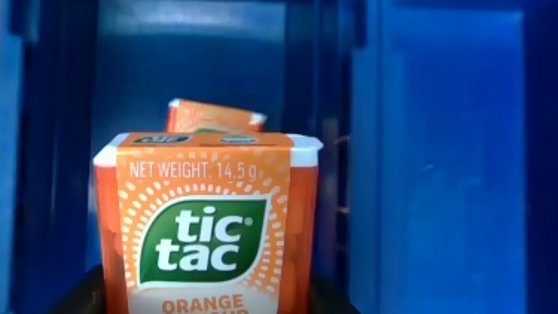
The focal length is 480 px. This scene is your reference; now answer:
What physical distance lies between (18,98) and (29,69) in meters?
0.01

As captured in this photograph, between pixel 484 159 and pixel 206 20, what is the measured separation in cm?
13.4

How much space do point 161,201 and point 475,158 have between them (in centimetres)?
18.2

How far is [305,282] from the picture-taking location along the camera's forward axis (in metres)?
0.08

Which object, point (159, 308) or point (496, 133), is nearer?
point (159, 308)

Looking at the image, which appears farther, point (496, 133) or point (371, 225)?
point (496, 133)

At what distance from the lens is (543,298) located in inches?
8.40

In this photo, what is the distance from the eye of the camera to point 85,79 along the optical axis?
179 millimetres

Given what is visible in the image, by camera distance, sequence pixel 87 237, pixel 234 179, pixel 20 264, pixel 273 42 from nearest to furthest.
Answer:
pixel 234 179, pixel 20 264, pixel 87 237, pixel 273 42

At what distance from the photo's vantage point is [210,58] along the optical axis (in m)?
0.20

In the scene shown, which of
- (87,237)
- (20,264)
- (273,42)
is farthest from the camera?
(273,42)

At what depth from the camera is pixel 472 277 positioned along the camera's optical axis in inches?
8.81

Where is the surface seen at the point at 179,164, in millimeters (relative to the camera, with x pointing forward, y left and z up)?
(72, 15, -1)

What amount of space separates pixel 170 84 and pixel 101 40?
35mm

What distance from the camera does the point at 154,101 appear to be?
0.655 feet

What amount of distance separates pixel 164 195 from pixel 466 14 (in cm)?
19.3

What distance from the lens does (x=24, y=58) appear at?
117mm

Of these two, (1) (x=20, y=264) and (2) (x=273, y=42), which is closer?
(1) (x=20, y=264)

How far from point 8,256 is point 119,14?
0.12 metres

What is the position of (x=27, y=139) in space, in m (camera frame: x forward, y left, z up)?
(0.122, 0.068, 0.005)

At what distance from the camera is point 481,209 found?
22.5 centimetres

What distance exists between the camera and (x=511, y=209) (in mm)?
227

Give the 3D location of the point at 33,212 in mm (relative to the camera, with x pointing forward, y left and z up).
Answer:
(128, 69, -16)
